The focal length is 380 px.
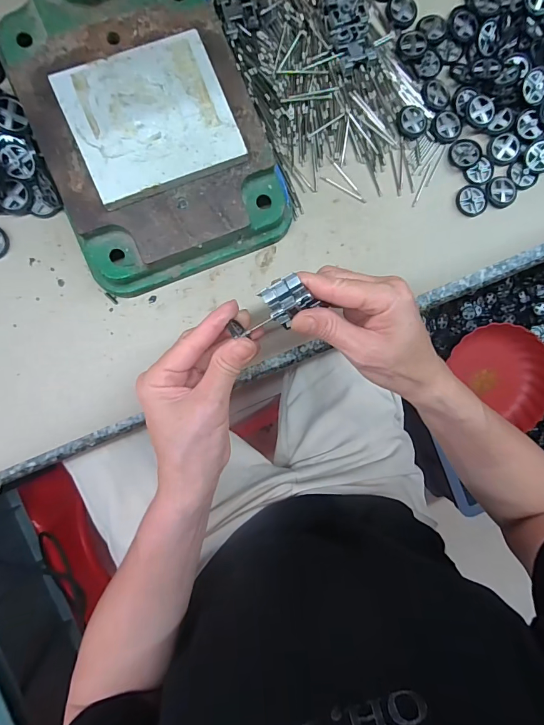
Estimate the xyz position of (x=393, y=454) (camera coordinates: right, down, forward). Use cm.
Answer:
(15.6, 11.7, 49.0)

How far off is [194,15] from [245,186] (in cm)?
12.4

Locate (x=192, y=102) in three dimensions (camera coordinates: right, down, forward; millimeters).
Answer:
(-55, -181, 266)

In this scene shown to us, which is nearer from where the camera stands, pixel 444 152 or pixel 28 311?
pixel 28 311

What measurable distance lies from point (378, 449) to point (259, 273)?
28.7 cm

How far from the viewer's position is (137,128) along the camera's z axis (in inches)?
10.31

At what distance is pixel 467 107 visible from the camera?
33.1 cm

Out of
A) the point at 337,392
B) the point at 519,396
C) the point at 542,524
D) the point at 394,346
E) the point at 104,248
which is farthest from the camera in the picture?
the point at 519,396

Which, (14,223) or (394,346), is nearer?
(394,346)

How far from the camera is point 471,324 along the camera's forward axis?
2.573 ft

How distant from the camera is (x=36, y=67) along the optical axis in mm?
266

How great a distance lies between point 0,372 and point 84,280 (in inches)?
3.79

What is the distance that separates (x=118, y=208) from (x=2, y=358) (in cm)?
15.1

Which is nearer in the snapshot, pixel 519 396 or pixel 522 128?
pixel 522 128

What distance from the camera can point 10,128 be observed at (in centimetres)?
28.3

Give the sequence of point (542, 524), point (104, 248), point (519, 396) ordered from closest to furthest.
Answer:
point (104, 248) → point (542, 524) → point (519, 396)

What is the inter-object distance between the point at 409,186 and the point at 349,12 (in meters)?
0.145

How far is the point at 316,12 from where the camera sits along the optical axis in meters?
0.319

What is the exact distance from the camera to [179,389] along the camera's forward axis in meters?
0.254

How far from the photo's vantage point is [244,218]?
0.282m

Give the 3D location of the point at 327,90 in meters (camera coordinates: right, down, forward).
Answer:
(0.048, -0.232, 0.325)

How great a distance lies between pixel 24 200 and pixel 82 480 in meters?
0.295

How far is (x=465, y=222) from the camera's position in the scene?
34.2 cm
